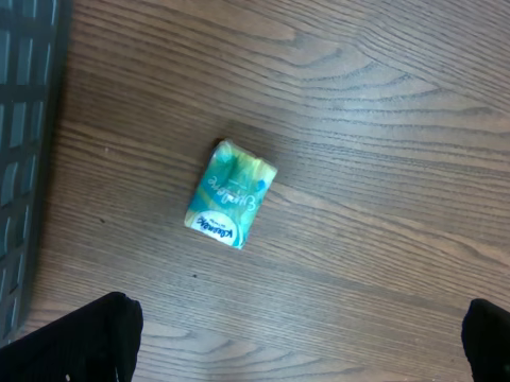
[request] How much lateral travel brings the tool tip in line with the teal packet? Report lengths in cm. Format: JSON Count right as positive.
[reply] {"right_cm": -4.5}
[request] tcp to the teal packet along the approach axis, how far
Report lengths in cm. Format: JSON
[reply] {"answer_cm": 17.1}
